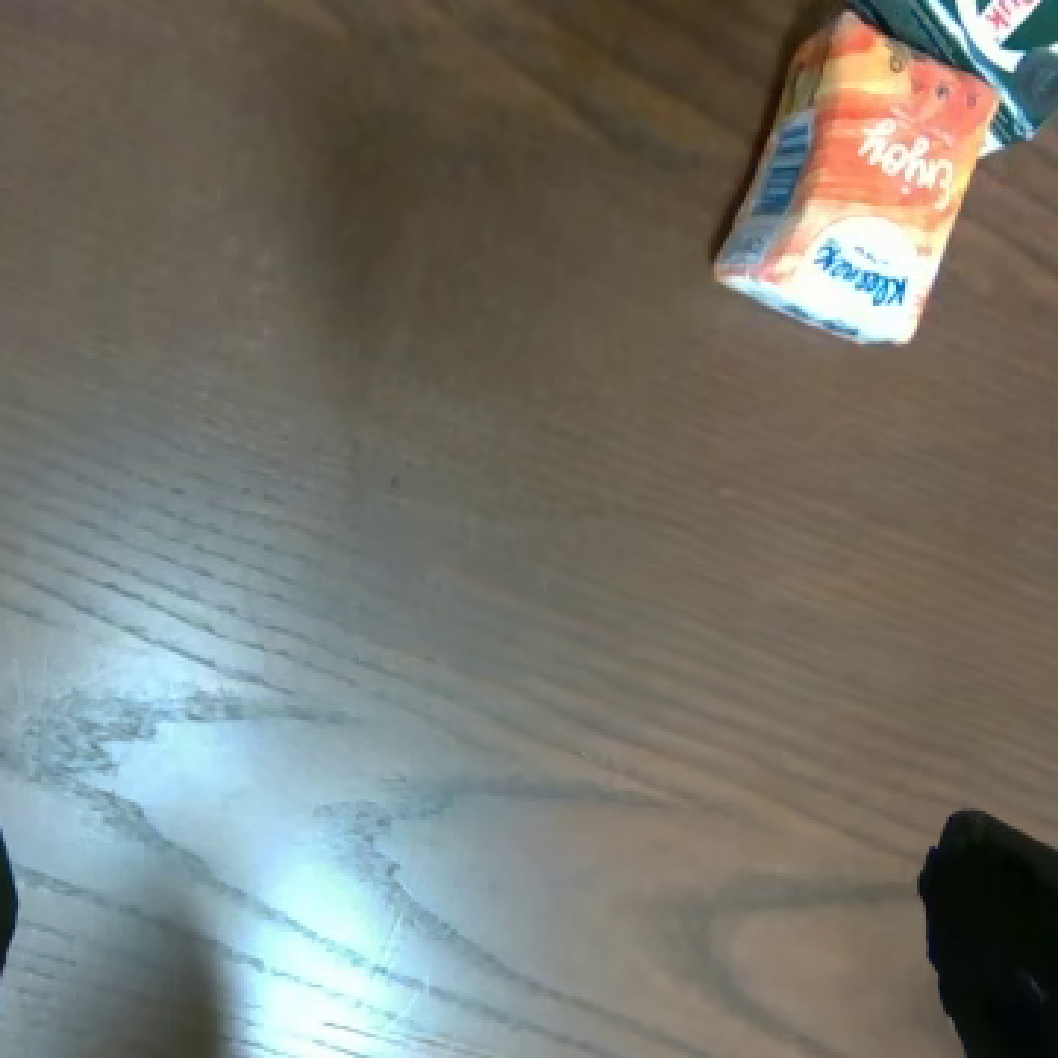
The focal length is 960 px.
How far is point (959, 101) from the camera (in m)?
0.253
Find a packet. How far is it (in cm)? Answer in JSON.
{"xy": [1035, 45], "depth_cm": 25.4}
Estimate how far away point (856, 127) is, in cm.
24.8
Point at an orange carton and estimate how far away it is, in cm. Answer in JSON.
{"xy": [836, 248], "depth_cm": 25.1}
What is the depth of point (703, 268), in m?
0.280
